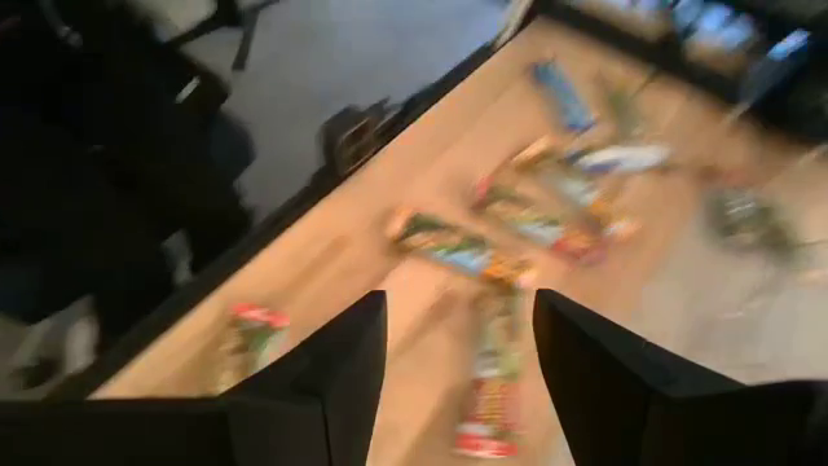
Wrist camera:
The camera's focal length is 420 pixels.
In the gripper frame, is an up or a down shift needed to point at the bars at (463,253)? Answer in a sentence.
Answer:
To aim directly at the bars at (463,253), the end effector must shift, in its own frame, down.
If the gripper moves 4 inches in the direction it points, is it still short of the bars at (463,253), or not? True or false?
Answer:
true
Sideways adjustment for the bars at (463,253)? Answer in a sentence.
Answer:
The left/right displacement of the bars at (463,253) relative to the tool tip is 1.0 inches to the right.
